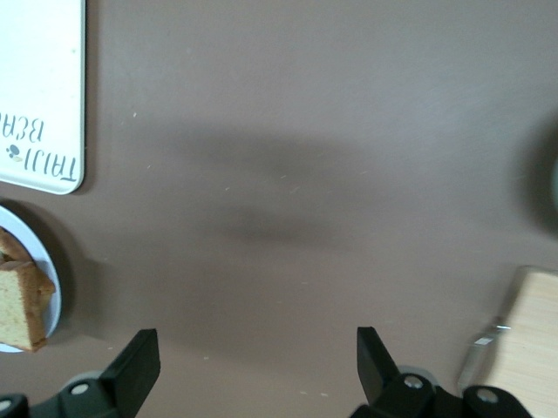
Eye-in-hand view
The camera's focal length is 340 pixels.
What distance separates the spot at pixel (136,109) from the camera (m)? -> Around 0.378 metres.
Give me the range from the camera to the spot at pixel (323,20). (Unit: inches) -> Around 12.5 inches.
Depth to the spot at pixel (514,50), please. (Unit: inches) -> Around 11.4 inches.
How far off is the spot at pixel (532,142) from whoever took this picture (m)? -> Around 0.303 metres.
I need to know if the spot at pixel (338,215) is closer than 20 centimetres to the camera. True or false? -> False.
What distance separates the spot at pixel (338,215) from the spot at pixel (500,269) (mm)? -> Around 168 millimetres.
